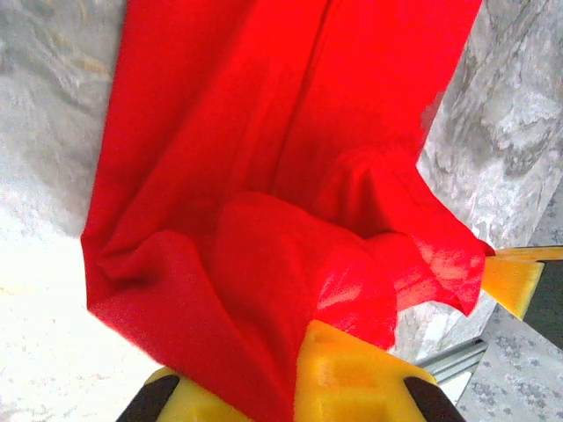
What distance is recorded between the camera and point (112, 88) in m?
0.150

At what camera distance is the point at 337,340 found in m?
0.078

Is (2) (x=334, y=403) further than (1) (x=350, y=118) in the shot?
No

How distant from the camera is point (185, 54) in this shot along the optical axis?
0.150 m

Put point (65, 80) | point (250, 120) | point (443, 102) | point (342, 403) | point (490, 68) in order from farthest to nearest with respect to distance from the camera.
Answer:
point (490, 68)
point (443, 102)
point (250, 120)
point (65, 80)
point (342, 403)

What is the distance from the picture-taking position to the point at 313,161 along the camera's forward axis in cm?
20.1

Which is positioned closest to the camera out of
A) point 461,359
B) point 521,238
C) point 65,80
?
point 65,80

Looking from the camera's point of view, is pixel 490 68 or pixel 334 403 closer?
pixel 334 403

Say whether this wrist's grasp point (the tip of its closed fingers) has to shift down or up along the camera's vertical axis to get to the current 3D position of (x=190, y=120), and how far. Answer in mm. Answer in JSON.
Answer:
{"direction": "up", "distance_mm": 76}

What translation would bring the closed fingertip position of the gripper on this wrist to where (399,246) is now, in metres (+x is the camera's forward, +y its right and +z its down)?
(0.067, 0.052, -0.019)

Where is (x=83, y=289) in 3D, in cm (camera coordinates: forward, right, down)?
(17.7, -10.5, 4.0)

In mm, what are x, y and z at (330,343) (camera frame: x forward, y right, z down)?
(76, 10, 29)

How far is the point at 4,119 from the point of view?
13.3 cm

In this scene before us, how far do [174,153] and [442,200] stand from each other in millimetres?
291

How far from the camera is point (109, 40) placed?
143mm

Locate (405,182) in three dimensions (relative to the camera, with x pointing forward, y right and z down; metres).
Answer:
(0.194, 0.068, -0.016)

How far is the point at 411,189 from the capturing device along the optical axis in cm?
19.0

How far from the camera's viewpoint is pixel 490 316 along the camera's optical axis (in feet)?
2.251

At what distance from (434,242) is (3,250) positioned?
0.651ft

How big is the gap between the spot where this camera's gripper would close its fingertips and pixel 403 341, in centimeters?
39.8

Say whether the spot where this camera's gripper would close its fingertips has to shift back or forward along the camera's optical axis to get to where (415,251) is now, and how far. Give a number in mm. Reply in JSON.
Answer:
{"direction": "forward", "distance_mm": 70}

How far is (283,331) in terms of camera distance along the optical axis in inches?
3.20

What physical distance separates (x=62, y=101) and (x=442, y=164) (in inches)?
12.14

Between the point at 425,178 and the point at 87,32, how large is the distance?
283 mm

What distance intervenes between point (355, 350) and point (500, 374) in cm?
77.6

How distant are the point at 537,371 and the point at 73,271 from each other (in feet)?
2.518

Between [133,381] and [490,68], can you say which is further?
[490,68]
